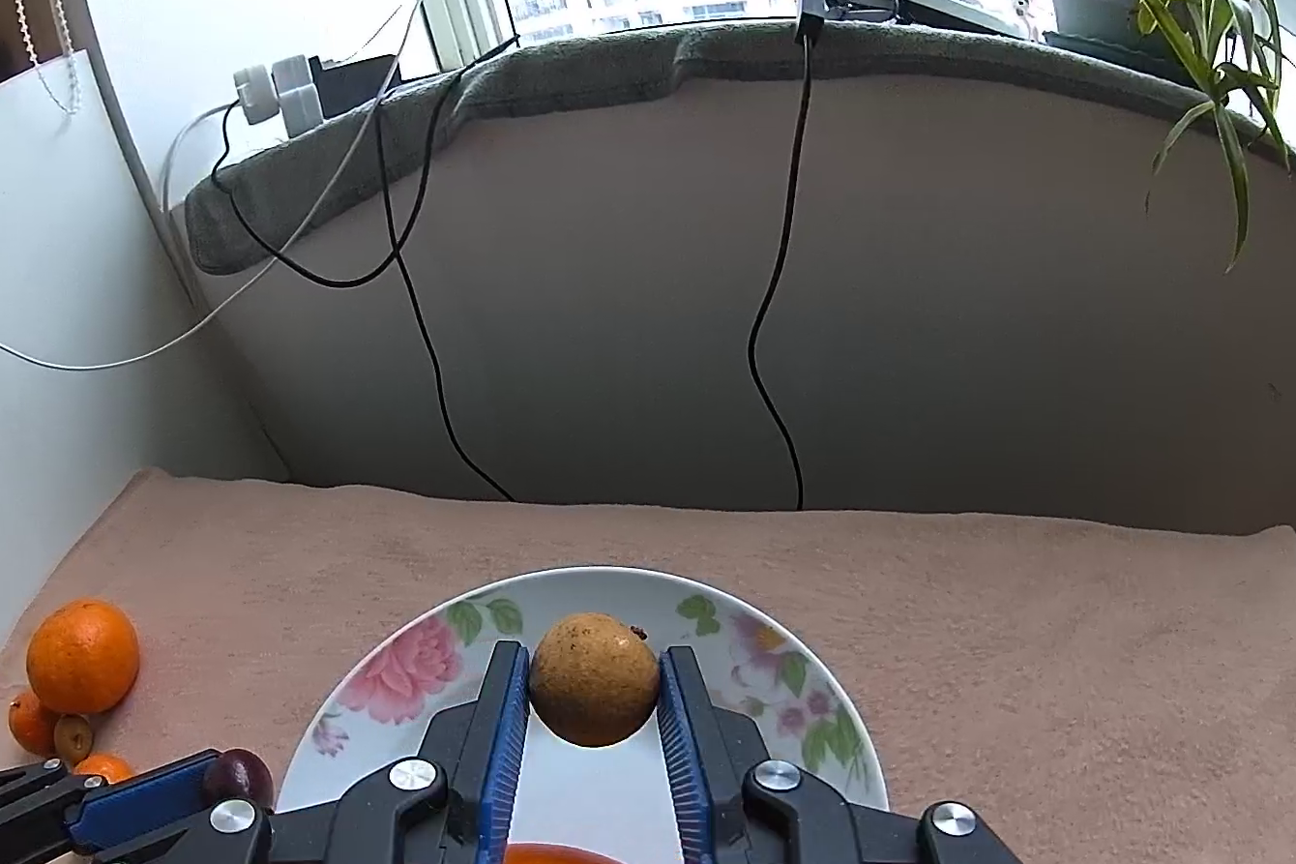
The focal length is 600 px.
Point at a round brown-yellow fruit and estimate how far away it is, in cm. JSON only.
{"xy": [595, 692], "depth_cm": 10.6}
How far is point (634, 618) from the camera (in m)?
0.190
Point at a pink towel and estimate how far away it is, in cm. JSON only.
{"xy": [1067, 675], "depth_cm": 15.4}
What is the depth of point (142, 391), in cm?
41.3
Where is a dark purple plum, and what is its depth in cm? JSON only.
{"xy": [240, 774], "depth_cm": 13.3}
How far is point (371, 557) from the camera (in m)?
0.275
